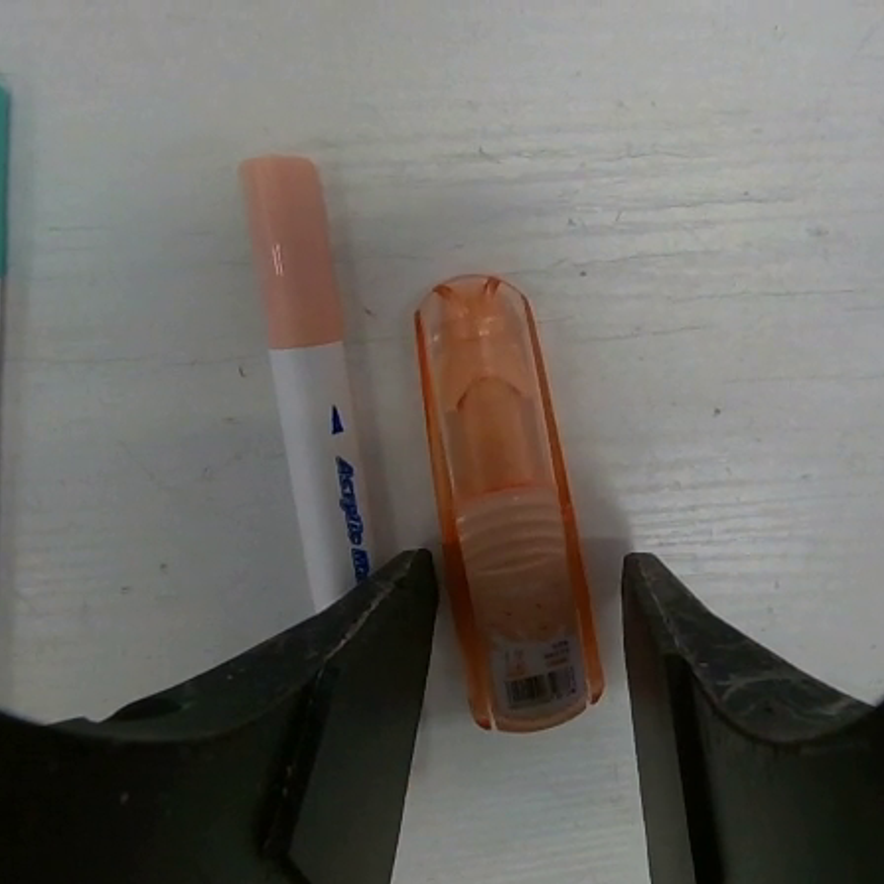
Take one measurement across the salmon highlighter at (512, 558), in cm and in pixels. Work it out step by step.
Actual size: about 8.5 cm
Opposite edges: (463, 276), (542, 729)
Apparent size = sqrt((542 - 463)^2 + (729 - 276)^2) = 460 px
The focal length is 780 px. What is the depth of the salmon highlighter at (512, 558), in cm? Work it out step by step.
Depth = focal length * actual size / apparent size = 780 * 8.5 / 460 = 14.4 cm
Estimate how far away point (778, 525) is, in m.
0.16
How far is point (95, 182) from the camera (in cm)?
12.8
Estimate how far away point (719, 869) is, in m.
0.07
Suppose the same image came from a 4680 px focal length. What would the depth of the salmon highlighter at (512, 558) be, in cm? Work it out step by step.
Depth = focal length * actual size / apparent size = 4680 * 8.5 / 460 = 86.5 cm
